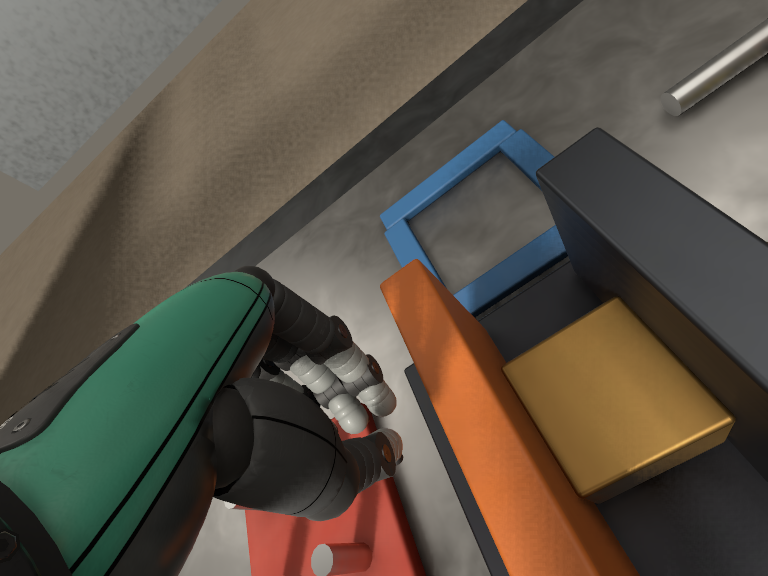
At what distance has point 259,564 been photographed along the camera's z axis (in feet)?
1.226

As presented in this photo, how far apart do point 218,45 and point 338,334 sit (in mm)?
4948

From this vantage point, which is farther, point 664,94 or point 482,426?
point 664,94

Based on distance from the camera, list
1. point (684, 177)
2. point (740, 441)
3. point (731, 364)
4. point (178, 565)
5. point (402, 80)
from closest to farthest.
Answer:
point (178, 565) < point (731, 364) < point (740, 441) < point (684, 177) < point (402, 80)

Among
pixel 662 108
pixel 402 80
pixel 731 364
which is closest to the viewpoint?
pixel 731 364

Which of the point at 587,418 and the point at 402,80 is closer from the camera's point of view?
the point at 587,418

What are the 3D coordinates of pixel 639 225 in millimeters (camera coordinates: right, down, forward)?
(114, -28, 185)

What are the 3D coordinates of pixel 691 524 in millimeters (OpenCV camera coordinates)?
(165, 127, 221)

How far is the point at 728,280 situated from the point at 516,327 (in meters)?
0.170

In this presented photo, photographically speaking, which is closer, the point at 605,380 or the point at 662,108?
the point at 605,380

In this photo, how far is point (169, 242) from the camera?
2.706m

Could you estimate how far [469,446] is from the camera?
18.2 centimetres

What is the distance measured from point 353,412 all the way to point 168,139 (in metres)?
4.196

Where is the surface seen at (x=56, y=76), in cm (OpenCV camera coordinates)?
(-390.0, -251.9, 491.9)

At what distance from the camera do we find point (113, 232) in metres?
3.366

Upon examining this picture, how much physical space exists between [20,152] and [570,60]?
7.088m

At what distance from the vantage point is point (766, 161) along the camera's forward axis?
1.037ft

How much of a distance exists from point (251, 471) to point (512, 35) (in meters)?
0.618

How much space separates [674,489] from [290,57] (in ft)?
11.143

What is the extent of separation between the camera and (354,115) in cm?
217.4

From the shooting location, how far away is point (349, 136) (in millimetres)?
2110

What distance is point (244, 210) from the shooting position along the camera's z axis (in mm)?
2357

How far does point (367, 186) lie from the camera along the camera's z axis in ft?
1.855
